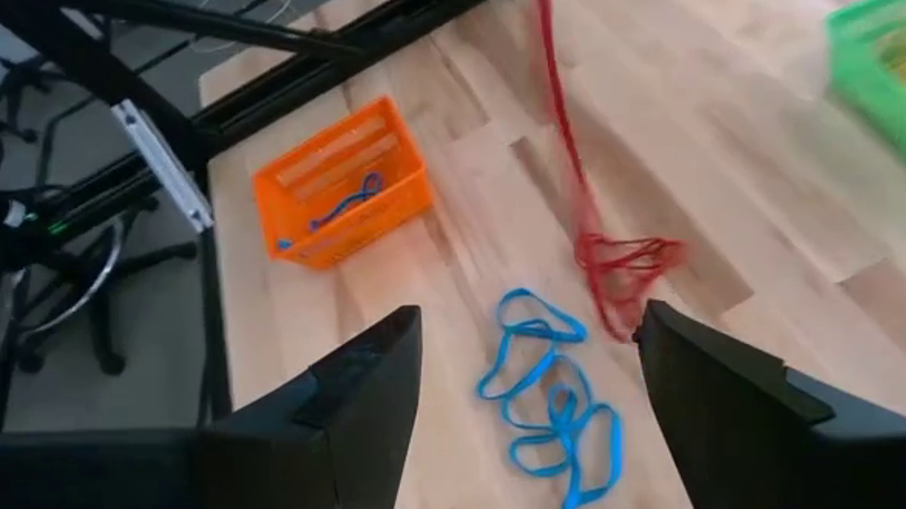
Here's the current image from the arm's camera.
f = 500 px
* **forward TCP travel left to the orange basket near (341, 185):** 39.3 centimeters.
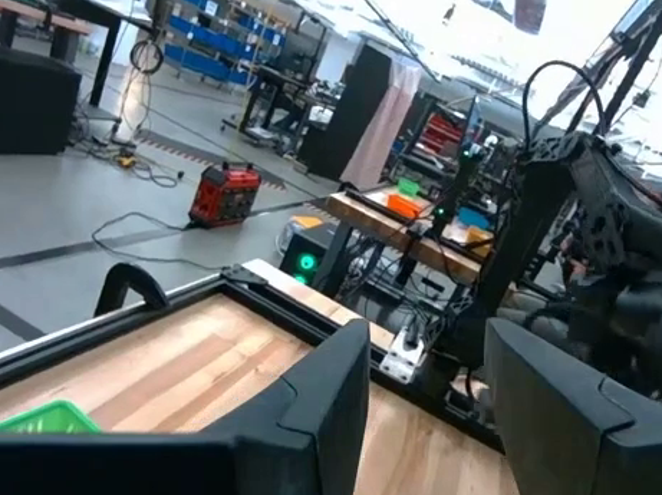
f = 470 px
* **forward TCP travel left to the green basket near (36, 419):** 19.3 centimeters.
